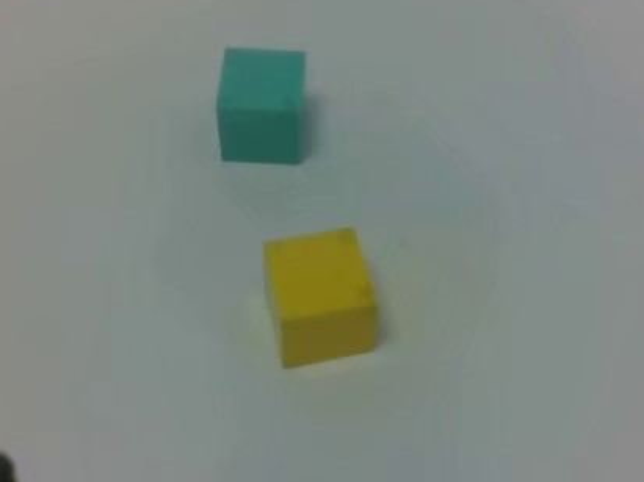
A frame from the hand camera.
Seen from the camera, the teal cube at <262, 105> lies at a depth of 0.47m.
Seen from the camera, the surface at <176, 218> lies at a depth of 0.47m.
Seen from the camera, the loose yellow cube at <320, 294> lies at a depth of 0.40m.
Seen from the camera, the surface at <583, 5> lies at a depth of 0.59m.
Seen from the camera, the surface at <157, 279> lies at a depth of 0.45m.
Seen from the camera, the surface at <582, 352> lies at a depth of 0.43m.
